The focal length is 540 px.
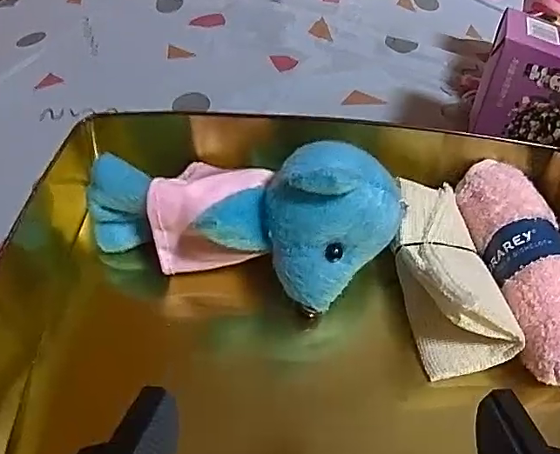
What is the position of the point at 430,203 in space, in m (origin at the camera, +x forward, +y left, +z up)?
(0.271, -0.078, 0.013)

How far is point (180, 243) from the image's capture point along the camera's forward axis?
24.4cm

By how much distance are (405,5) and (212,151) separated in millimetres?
355

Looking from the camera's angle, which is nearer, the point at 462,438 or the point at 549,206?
the point at 462,438

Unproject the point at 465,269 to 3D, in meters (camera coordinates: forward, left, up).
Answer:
(0.240, -0.087, -0.020)

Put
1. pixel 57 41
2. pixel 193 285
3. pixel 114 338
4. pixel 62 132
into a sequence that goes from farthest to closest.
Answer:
pixel 57 41
pixel 62 132
pixel 193 285
pixel 114 338

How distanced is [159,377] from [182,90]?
0.238m

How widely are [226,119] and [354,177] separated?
0.303 ft

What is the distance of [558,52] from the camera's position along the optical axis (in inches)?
10.17

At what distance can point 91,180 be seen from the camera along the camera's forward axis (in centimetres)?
25.4

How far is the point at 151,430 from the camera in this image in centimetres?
9.8

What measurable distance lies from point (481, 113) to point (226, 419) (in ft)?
0.734

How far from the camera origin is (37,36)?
0.465m

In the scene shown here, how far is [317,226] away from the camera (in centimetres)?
21.5

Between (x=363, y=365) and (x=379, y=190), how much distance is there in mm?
77

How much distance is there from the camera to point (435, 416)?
21.1cm

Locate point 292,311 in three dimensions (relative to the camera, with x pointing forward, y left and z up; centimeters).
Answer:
(24.8, -0.6, -4.0)

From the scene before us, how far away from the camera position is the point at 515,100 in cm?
28.3

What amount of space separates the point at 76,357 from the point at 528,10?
0.390 meters

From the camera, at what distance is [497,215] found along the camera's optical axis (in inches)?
10.07

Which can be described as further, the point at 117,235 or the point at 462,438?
the point at 117,235

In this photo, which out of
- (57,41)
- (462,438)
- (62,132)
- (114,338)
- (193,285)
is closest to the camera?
(462,438)

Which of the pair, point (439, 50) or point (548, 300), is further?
point (439, 50)
